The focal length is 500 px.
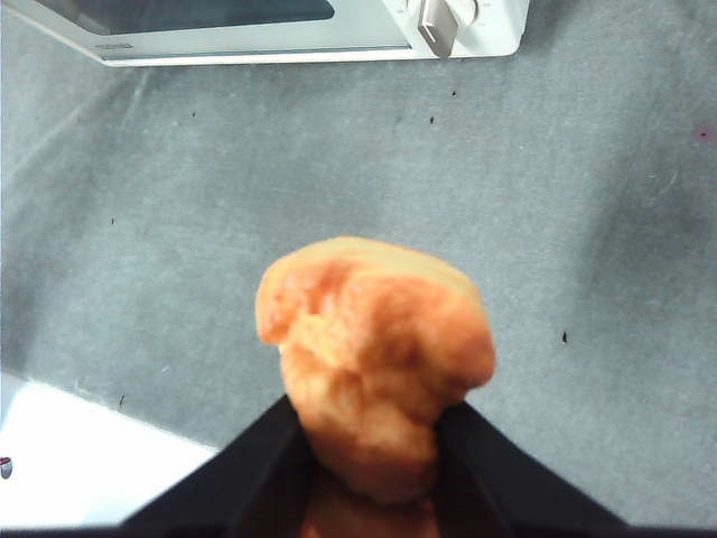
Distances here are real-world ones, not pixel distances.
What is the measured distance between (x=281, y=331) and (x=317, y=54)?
0.309 m

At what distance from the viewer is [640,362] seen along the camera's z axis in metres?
0.271

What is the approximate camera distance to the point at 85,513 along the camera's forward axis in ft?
1.370

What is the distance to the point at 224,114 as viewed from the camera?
42.2cm

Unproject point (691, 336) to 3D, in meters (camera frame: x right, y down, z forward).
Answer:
(0.168, 0.036, 0.263)

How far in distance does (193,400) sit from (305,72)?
26.9cm

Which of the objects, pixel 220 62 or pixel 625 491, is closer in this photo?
pixel 625 491

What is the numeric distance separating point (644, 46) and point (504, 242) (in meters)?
0.137

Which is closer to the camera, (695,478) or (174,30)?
(695,478)

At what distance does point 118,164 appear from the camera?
46.7 centimetres

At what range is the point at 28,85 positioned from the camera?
549mm

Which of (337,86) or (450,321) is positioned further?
(337,86)

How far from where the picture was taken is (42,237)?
498mm

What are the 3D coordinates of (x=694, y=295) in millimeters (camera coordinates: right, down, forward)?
(171, 15, 265)

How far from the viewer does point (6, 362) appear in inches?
19.38

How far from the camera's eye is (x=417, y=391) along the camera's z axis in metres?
0.089

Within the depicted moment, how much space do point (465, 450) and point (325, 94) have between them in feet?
1.127

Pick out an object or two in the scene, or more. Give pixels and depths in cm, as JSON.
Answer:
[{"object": "golden-orange bread", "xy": [374, 336], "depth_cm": 8.6}]
